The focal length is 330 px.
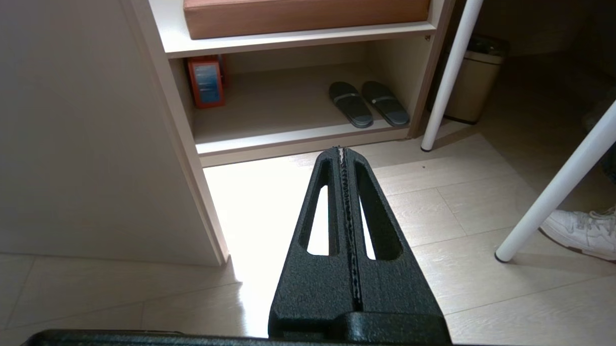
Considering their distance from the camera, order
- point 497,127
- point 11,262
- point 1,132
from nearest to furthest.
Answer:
point 1,132
point 11,262
point 497,127

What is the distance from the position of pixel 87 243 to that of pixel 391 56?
1196 mm

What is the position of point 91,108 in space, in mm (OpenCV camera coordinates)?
(-353, -105, 528)

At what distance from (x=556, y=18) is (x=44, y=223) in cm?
235.1

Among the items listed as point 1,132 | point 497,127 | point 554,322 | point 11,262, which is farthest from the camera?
point 497,127

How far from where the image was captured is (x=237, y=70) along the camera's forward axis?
1.457 metres

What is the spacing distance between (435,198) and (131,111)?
91.2 centimetres

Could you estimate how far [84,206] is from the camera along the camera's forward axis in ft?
2.365

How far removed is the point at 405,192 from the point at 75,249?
0.995 metres

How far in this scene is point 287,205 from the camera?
1.054 metres

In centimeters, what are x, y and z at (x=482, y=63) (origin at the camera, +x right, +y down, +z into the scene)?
(64.2, -40.2, 118.8)

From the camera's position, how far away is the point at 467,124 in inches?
53.01

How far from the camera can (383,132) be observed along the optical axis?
1.252 metres

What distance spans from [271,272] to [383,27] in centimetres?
79.2

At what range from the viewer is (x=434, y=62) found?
1.075 meters

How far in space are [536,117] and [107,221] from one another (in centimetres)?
161.1

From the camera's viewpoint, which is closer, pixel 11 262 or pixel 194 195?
pixel 194 195

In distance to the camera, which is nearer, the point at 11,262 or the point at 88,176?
the point at 88,176

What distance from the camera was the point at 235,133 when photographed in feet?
4.007

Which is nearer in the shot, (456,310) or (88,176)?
(88,176)

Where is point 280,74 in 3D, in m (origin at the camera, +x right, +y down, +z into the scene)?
(-0.124, -0.442, 1.456)

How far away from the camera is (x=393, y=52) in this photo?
1.261m

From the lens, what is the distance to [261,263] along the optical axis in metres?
0.912
